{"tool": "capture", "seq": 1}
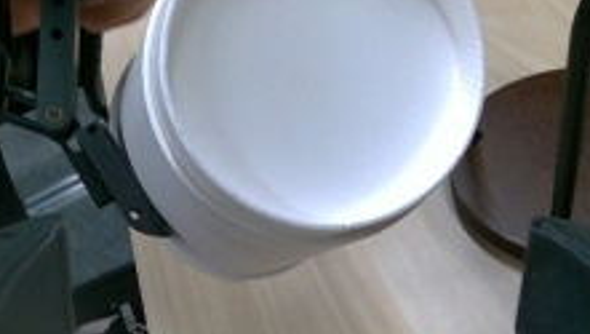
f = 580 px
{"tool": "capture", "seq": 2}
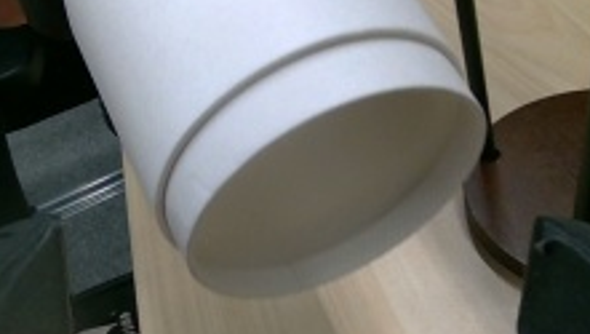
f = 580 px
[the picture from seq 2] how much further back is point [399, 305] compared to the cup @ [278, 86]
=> 14 cm
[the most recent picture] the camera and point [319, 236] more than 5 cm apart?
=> yes
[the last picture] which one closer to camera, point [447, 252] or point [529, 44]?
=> point [447, 252]
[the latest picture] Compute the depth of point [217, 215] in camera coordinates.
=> 10 cm
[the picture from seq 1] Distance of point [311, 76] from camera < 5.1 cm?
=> no
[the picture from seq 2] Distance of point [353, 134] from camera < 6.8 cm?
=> no
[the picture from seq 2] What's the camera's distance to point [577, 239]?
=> 9 cm
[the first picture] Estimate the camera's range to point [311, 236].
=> 10 cm
